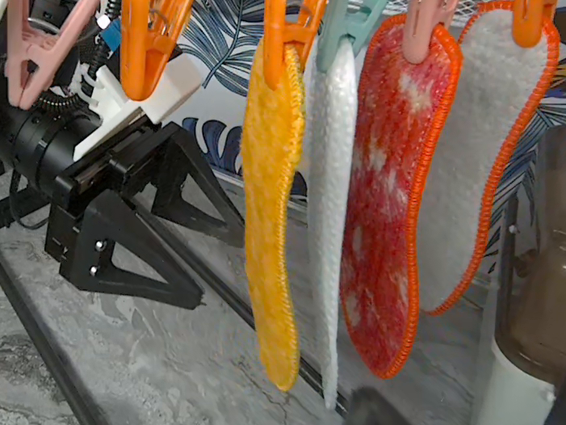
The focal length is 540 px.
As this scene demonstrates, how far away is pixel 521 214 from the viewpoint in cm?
48.7

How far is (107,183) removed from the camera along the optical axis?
34.9 cm

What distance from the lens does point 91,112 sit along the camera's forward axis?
341 mm

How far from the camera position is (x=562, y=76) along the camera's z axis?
0.56 meters

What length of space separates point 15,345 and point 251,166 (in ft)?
1.33

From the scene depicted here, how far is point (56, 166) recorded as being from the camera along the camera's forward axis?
0.33m

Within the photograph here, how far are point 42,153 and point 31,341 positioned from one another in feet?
0.94

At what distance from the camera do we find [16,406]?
1.618ft

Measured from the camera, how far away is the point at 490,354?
461mm

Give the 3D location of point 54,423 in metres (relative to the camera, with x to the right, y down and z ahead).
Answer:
(-0.208, 0.178, 0.489)

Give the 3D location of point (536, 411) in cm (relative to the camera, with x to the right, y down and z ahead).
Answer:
(15.7, 11.7, 44.4)

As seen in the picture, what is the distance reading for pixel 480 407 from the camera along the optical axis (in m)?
0.49

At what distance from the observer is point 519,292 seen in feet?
1.43

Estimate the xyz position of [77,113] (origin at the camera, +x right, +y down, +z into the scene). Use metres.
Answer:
(-0.138, -0.061, 0.340)
